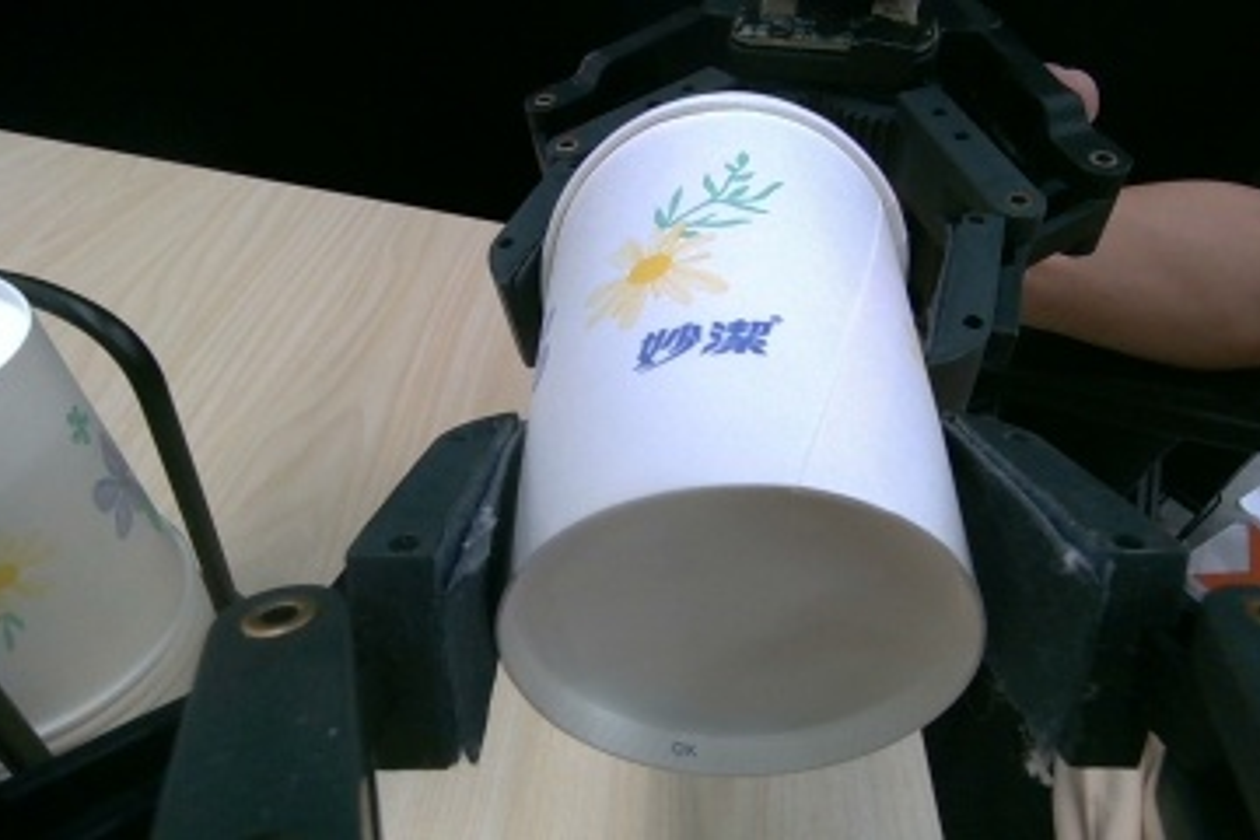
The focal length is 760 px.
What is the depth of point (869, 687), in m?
0.085
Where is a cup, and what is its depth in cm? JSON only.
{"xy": [743, 603], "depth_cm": 7.6}
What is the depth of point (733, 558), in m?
0.072
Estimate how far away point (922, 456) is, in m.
0.076
